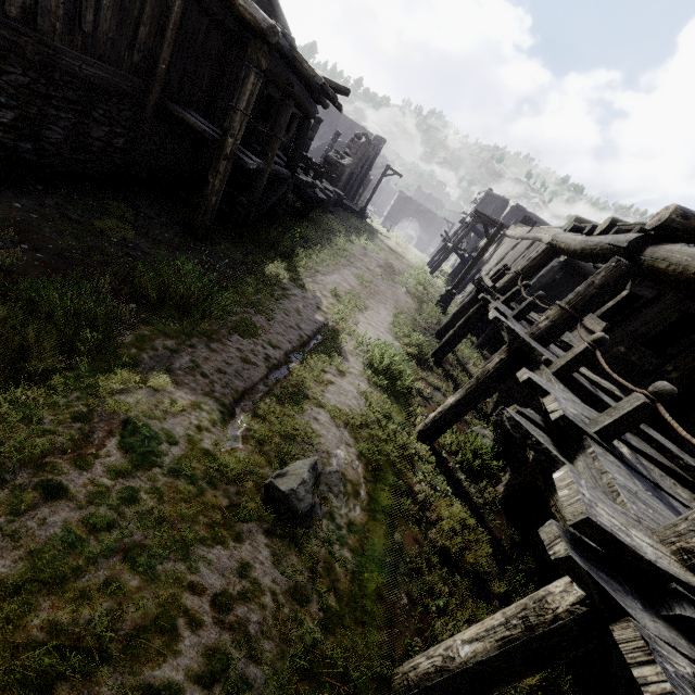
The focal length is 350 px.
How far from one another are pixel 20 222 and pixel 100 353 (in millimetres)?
3417

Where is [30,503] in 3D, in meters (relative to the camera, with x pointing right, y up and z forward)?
(-2.60, -1.28, 2.86)

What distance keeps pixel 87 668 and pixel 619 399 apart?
286 inches

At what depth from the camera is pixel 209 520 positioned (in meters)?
3.52

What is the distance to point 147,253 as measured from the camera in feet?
23.8

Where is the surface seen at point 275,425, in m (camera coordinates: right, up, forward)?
(-1.05, -1.13, 5.04)

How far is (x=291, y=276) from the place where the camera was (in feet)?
32.6

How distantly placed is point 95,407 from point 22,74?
6.16 metres

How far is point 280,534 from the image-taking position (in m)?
3.77

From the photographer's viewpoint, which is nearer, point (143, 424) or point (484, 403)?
point (143, 424)

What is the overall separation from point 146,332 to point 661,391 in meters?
6.37

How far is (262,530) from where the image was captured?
372cm

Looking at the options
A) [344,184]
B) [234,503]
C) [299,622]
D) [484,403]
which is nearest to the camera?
[299,622]

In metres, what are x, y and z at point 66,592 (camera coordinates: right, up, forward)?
(-2.08, -1.81, 2.57)

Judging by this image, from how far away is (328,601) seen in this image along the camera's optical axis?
11.6 ft

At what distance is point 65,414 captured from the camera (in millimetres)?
3586

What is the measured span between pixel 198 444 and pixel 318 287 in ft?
23.4

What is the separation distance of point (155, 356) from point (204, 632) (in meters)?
3.39

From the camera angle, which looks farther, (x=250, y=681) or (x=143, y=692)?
(x=250, y=681)

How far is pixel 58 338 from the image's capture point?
14.5 ft

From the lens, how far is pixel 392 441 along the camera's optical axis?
644cm

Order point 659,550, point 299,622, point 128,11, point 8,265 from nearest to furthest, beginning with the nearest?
point 659,550 < point 299,622 < point 8,265 < point 128,11

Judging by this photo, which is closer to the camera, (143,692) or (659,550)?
(659,550)
